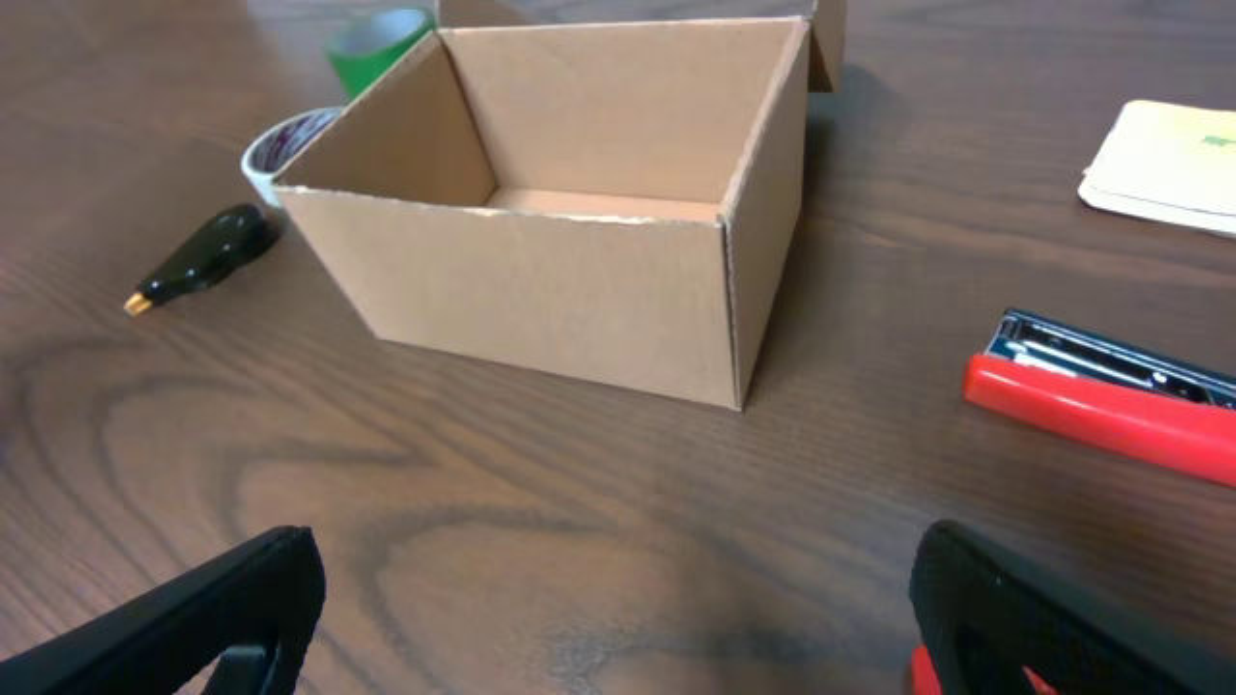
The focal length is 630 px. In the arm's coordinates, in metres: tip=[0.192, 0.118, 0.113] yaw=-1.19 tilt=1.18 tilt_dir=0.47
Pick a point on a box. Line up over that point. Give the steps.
Box: at (543, 195)
Where the gripper would land: below the image
Offset right in the image ≈ -0.069 m
Offset up in the image ≈ 0.282 m
Image right, in the arm's axes = (cos(yaw), sin(yaw)) = (cos(-1.19), sin(-1.19)) = (0.372, -0.928)
Image up, in the arm's axes = (-sin(yaw), cos(yaw)) = (0.928, 0.372)
Move = offset right × image right + offset up × image up = -0.069 × (0.372, -0.928) + 0.282 × (0.928, 0.372) = (0.236, 0.169) m
Target = tip + move = (0.192, 0.118) + (0.236, 0.169) = (0.428, 0.287) m
Distance to move = √(0.236² + 0.169²) = 0.290 m
Lined up before moving (within 0.02 m)? 0.290 ≥ 0.02, so no
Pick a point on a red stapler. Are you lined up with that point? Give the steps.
Red stapler: at (1088, 387)
Where the gripper would land: below the image
Offset right in the image ≈ 0.144 m
Offset up in the image ≈ 0.096 m
Image right, in the arm's axes = (cos(yaw), sin(yaw)) = (cos(-1.19), sin(-1.19)) = (0.372, -0.928)
Image up, in the arm's axes = (-sin(yaw), cos(yaw)) = (0.928, 0.372)
Move = offset right × image right + offset up × image up = 0.144 × (0.372, -0.928) + 0.096 × (0.928, 0.372) = (0.143, -0.098) m
Target = tip + move = (0.192, 0.118) + (0.143, -0.098) = (0.335, 0.020) m
Distance to move = √(0.143² + (-0.098)²) = 0.173 m
Lined up (within 0.02 m)? 0.173 ≥ 0.02, so no
